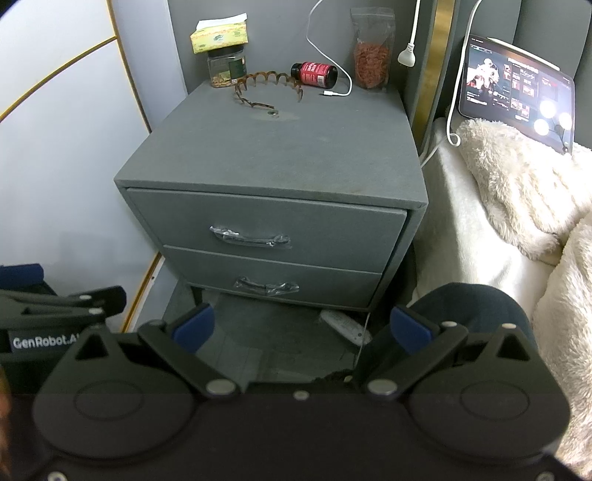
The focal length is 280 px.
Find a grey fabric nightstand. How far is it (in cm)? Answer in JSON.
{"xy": [321, 181], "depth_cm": 34.5}
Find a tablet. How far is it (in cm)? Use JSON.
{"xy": [510, 86], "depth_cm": 31.7}
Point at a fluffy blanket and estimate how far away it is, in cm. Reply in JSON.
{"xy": [535, 191], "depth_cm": 27.0}
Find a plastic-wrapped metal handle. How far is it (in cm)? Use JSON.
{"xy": [243, 283], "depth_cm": 57.2}
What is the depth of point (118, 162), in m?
0.51
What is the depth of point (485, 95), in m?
0.34
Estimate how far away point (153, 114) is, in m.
0.58
